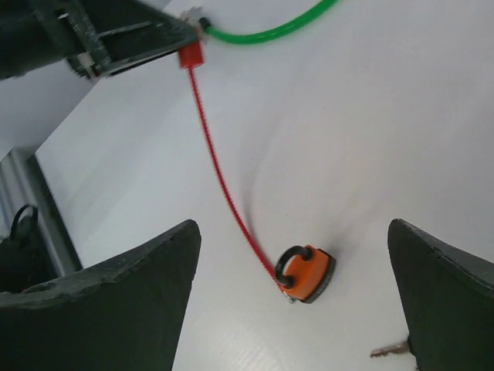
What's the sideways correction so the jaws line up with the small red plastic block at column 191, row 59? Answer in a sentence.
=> The off-center distance of the small red plastic block at column 191, row 59 from the gripper centerline is 9.0 centimeters to the left.
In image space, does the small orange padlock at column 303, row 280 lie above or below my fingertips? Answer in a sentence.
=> In the image, the small orange padlock at column 303, row 280 is below the fingertips.
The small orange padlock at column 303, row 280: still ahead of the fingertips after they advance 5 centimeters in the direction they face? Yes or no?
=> No.
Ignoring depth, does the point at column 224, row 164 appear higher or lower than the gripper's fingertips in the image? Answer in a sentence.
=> In the image, the point at column 224, row 164 appears higher than the gripper's fingertips.
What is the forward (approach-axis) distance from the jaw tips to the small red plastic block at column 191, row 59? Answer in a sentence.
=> The gripper's remaining advance to be level with the small red plastic block at column 191, row 59 is 19.1 centimeters.
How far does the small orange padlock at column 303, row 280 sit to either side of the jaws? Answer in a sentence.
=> Seen from the wrist camera, the small orange padlock at column 303, row 280 is offset from the fingertips by 0.8 centimeters to the right.
